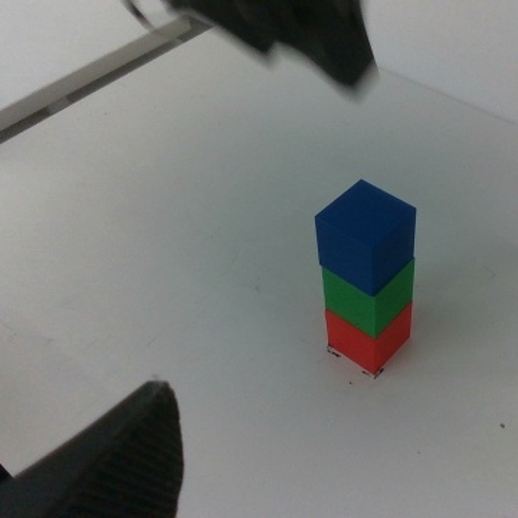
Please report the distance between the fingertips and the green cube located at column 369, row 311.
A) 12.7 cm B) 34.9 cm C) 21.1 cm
B
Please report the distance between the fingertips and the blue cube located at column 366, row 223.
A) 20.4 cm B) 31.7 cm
B
